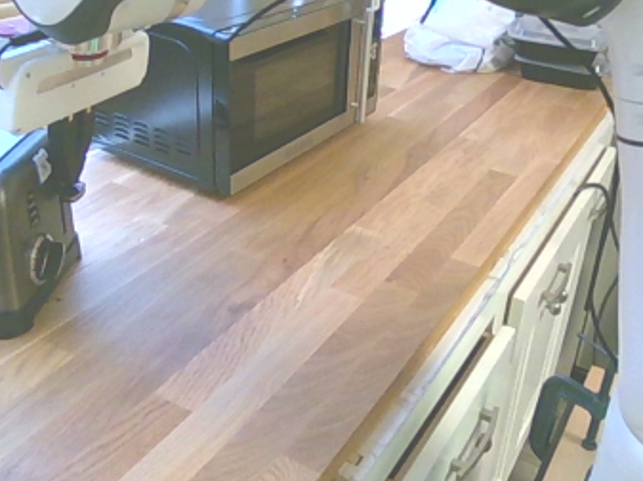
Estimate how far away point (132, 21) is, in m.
0.651
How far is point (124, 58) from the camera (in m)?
0.837
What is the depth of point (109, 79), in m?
0.823
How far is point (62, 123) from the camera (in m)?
0.794
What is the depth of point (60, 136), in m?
0.808
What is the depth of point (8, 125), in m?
0.712
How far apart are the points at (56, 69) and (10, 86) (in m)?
0.051
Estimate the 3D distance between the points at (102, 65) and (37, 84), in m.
0.091
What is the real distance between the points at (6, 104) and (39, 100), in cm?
3.3
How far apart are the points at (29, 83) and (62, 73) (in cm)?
4.5
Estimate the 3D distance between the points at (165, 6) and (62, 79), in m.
0.164
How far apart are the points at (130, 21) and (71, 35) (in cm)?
5.3
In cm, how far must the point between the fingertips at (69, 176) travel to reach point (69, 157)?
4.0
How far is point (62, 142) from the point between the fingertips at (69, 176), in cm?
5.6
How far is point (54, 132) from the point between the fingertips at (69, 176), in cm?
6.5
